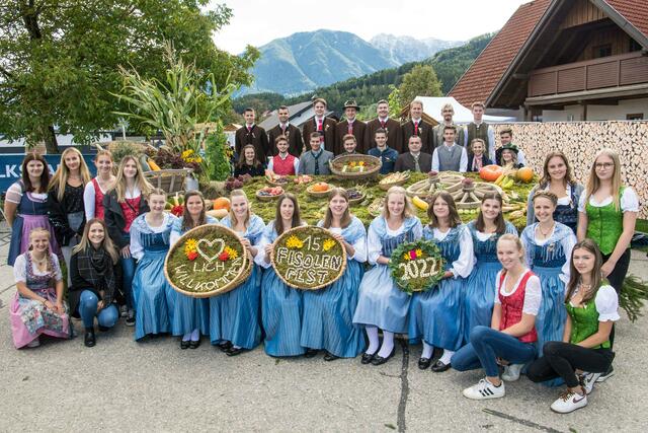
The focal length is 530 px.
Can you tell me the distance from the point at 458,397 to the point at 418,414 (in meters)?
0.40

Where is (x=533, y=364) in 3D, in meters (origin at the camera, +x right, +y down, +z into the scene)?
(1.54, 1.09, 3.90)

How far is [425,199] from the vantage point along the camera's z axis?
5.97 metres

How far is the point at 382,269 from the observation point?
4914 mm

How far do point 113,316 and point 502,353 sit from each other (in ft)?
12.1

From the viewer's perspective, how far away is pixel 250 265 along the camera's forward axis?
4816 mm

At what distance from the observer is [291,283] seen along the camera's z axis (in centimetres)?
473

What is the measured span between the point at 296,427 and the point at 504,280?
1.92 meters

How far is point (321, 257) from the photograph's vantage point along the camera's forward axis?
4.85 m

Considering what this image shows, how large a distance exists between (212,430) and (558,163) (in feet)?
11.5

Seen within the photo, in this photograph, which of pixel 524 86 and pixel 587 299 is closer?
pixel 587 299

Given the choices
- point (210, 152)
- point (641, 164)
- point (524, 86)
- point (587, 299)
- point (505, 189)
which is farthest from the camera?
point (524, 86)

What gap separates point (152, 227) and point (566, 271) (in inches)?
150

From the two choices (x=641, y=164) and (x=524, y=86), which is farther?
(x=524, y=86)

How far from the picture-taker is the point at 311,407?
12.7ft

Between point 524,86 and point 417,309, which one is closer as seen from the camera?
point 417,309

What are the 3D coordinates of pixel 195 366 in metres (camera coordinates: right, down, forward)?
(-1.12, 1.31, 4.63)

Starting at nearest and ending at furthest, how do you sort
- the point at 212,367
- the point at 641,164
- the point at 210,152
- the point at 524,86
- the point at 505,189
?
the point at 212,367
the point at 505,189
the point at 210,152
the point at 641,164
the point at 524,86

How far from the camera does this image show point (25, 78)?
452 inches

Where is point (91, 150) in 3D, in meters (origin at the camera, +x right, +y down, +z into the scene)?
(-7.79, -2.21, 17.77)

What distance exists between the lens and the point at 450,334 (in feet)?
14.7

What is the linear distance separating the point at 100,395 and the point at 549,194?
3.90 metres

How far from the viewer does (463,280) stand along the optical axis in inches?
182
